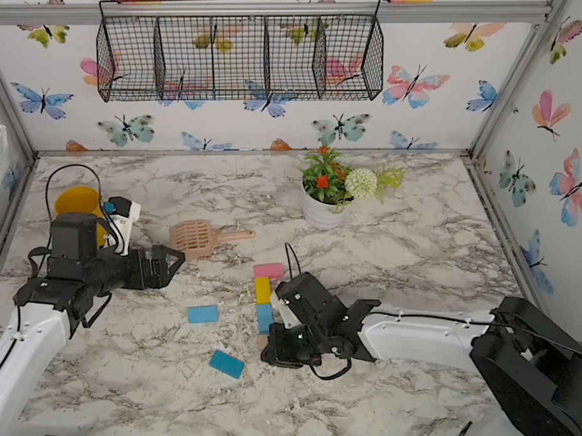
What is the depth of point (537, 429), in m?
0.467
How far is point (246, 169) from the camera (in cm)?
119.4
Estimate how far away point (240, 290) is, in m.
0.986
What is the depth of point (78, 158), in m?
1.251
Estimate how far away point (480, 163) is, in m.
1.264
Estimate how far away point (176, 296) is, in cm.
97.7
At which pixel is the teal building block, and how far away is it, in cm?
(234, 367), 88.0 cm
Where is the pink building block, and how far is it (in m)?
(261, 271), 1.023 m
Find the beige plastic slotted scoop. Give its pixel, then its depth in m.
(193, 238), 1.047 m
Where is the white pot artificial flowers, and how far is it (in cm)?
(330, 188), 97.0 cm
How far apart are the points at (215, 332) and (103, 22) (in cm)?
65.8
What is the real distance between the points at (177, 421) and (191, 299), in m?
0.234
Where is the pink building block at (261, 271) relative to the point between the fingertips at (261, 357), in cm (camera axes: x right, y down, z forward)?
1.0, -13.7, 14.7
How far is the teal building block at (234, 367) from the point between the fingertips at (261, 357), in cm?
5.5
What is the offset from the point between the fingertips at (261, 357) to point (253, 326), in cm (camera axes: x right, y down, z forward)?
-1.2, -4.3, 5.6
